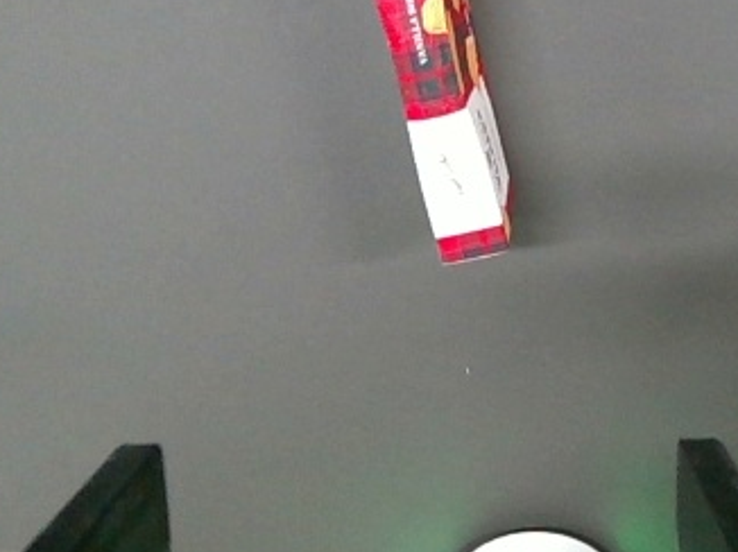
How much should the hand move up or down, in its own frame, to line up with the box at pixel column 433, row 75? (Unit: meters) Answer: up 0.047 m
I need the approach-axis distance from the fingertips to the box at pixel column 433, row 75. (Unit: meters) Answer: approximately 0.337 m
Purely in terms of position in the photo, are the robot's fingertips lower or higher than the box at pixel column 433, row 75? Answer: lower
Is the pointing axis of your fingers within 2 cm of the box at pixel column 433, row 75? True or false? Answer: false
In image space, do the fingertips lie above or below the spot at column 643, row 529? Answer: above
